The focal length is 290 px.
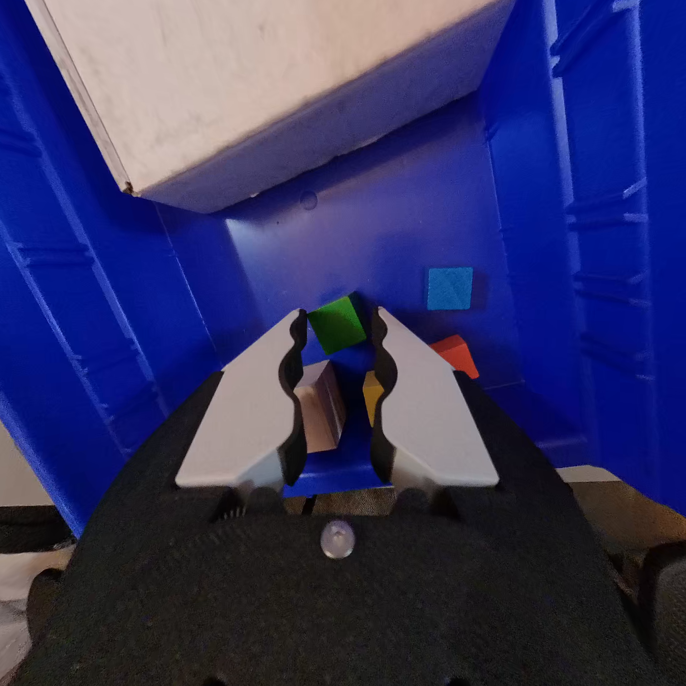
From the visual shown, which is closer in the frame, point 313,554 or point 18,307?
point 313,554

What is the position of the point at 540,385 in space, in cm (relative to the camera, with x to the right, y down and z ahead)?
(10.2, 2.2, 14.8)

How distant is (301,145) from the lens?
12.5 cm

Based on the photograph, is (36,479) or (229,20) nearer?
(229,20)

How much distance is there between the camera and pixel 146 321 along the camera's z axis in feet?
0.501

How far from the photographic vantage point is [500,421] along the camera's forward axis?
0.255 feet

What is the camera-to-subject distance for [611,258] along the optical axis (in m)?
0.087

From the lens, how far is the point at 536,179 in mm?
110

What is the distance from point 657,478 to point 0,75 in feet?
0.929

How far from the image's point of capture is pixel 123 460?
0.426ft

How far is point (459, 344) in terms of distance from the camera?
0.148 meters

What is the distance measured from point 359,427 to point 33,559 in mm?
558

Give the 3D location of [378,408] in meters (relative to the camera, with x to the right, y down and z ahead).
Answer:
(0.010, 0.018, 0.081)

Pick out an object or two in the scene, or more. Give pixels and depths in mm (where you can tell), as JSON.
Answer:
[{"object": "blue bin", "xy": [111, 297], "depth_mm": 139}, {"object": "yellow cube", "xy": [372, 393]}, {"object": "shut white mailer box", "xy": [259, 93], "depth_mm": 101}, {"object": "red cube", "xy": [455, 354], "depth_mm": 148}, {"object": "green cube", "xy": [337, 330], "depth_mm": 144}, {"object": "plain wooden cube", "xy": [319, 408], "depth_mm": 149}]

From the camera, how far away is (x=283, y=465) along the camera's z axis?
0.069m

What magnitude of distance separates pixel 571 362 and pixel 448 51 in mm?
124

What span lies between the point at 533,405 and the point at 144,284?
215 mm

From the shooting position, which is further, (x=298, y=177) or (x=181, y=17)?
(x=298, y=177)
